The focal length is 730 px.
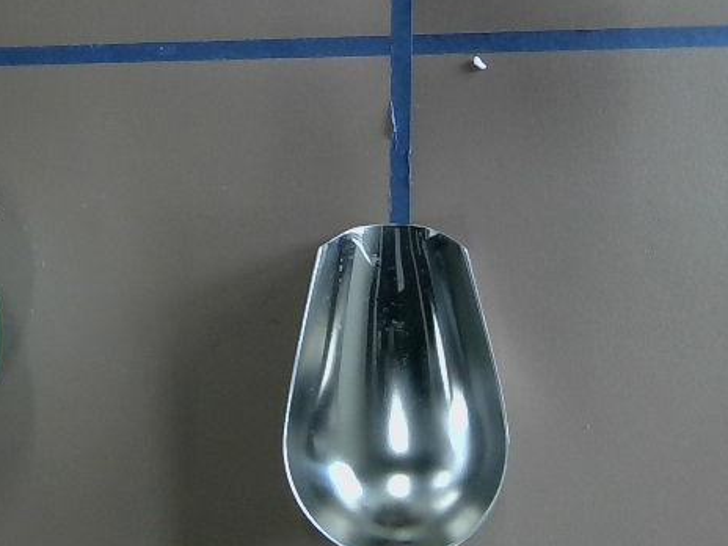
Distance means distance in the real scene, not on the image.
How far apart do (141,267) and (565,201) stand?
21.4 centimetres

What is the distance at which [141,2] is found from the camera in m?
0.366

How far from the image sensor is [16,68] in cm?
37.3

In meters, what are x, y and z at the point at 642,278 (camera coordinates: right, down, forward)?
(0.132, 0.002, 0.349)

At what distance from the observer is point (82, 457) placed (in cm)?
37.4

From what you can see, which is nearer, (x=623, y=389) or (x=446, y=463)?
(x=446, y=463)

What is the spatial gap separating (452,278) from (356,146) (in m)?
0.081

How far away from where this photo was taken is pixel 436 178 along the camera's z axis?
0.356m

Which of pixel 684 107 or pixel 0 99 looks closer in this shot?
pixel 684 107

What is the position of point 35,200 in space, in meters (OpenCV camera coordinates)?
(-0.172, -0.038, 0.374)

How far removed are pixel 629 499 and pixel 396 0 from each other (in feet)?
0.872

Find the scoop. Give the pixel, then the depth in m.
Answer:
(393, 391), 0.336 m

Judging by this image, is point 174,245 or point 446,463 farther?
point 174,245

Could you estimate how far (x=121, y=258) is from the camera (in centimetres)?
37.1

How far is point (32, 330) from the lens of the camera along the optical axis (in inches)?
14.81

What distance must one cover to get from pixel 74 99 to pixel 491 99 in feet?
0.704

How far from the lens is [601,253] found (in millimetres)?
350

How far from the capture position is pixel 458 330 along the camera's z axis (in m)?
0.338
